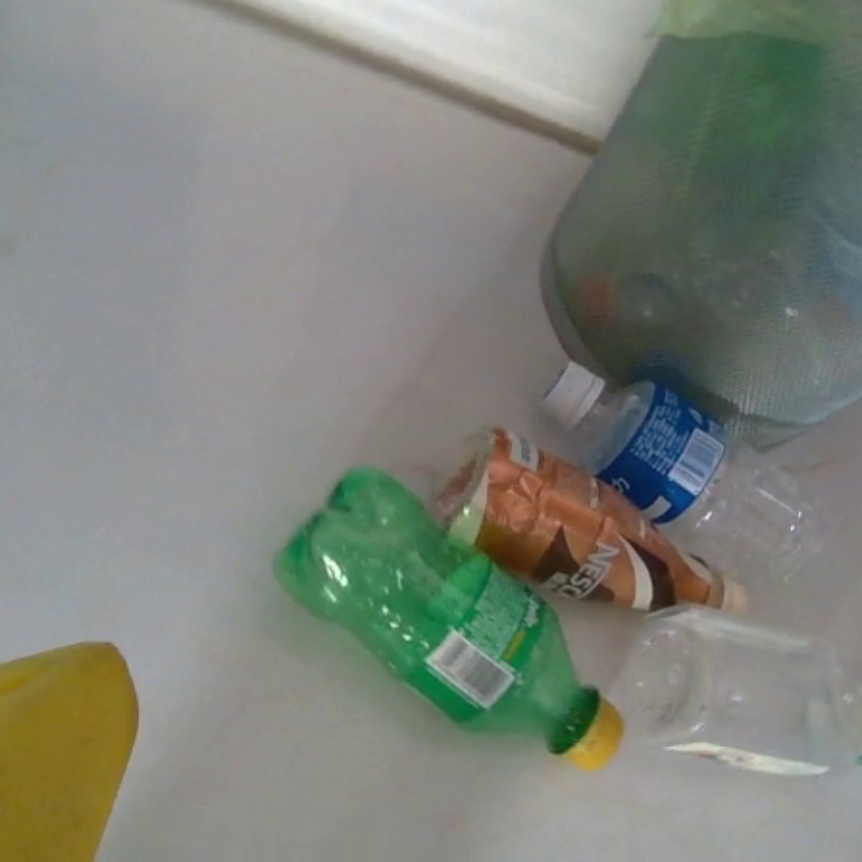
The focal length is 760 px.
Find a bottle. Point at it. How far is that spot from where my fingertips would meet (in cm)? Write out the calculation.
Where the fingertips would meet: at (509, 680), depth ≈ 9.4 cm
Bottle: at (439, 612), depth ≈ 28.4 cm
Ahead = object depth − fingertip depth = 28.4 − 9.4 = 19.0 cm
Right of the fingertips ≈ -2.3 cm
Down from the fingertips ≈ 4.6 cm
Distance = √(ahead² + right² + down²) = √(19.0² + (-2.3)² + 4.6²) = 19.7 cm
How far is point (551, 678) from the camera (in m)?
0.30
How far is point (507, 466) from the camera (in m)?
0.32
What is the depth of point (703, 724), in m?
0.31
